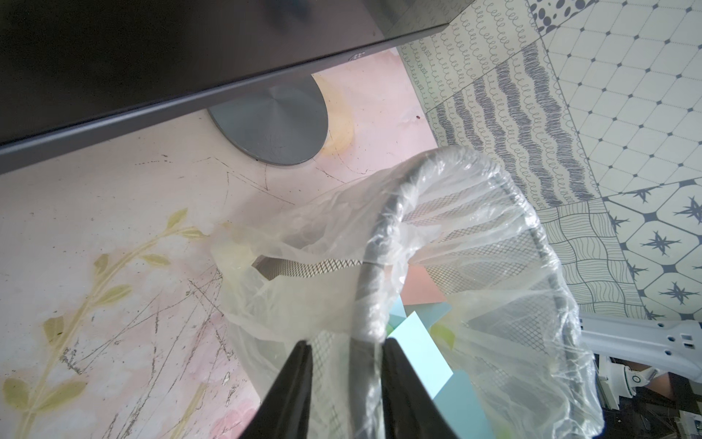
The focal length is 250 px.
Query: What move do the gripper fingers need, in their own frame, to reach the monitor at (189,56)?
Result: Left by 73mm, then up by 97mm, then forward by 70mm.
